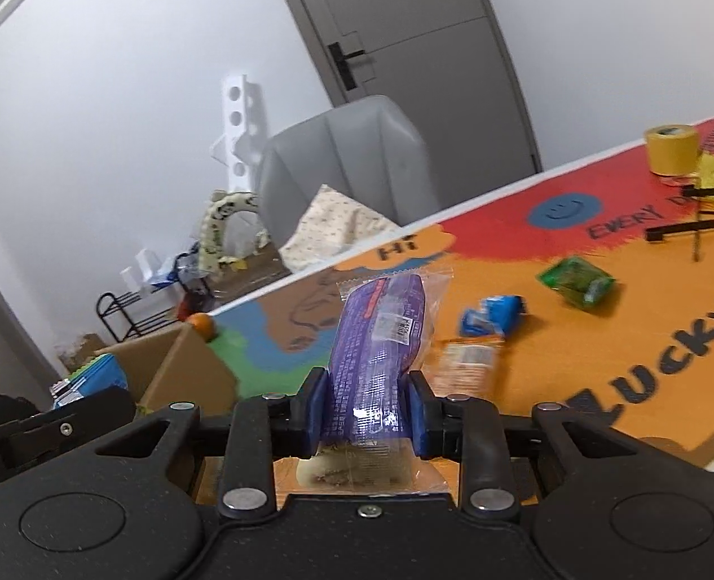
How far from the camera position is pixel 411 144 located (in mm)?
959

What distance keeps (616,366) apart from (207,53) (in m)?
2.002

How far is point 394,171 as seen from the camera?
102.9 cm

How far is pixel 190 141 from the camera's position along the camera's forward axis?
6.011ft

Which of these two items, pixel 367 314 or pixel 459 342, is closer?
pixel 367 314

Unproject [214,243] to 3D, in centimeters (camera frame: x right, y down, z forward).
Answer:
(-59.7, -19.3, 169.8)

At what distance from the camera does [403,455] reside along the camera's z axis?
118 mm

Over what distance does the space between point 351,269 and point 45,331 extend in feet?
9.073

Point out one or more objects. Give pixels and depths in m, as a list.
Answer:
- purple wrapped pastry [378,351]: 0.141 m
- box [183,368]: 0.312 m
- small blue packet [493,314]: 0.312 m
- orange-white packet [465,365]: 0.285 m
- green packet [578,282]: 0.299 m

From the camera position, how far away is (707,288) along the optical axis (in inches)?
10.03

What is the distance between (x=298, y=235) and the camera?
3.511 feet

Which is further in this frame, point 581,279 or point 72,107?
point 72,107

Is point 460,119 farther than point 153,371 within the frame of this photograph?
Yes

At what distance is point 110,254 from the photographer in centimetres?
208.4

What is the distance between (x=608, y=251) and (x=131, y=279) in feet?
6.633

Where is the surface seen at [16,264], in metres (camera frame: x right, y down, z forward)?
(-2.211, -0.147, 2.073)

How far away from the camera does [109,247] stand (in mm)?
2067
